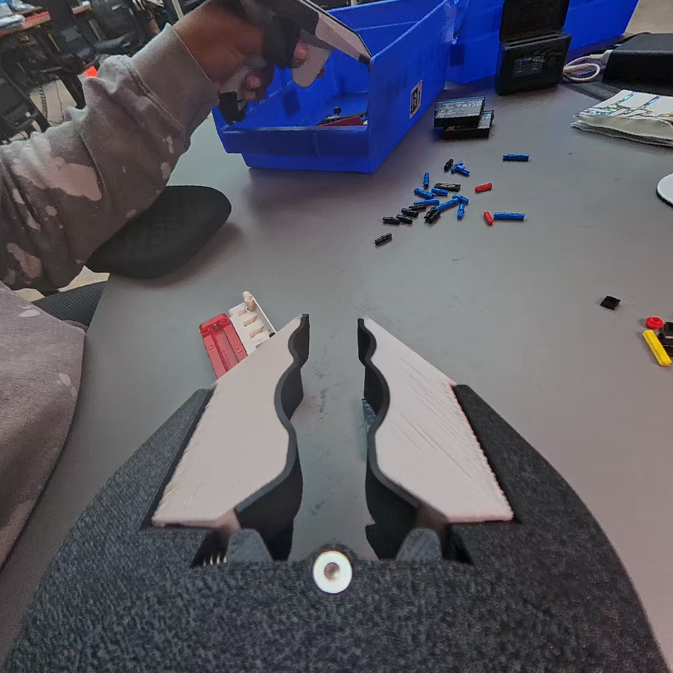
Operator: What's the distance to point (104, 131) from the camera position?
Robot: 32.1 cm
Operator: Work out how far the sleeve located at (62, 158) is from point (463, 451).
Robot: 41.6 cm
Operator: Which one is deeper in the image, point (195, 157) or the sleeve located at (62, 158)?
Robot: point (195, 157)
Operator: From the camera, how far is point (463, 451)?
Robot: 7.5 cm
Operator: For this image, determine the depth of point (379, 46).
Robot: 53.4 cm
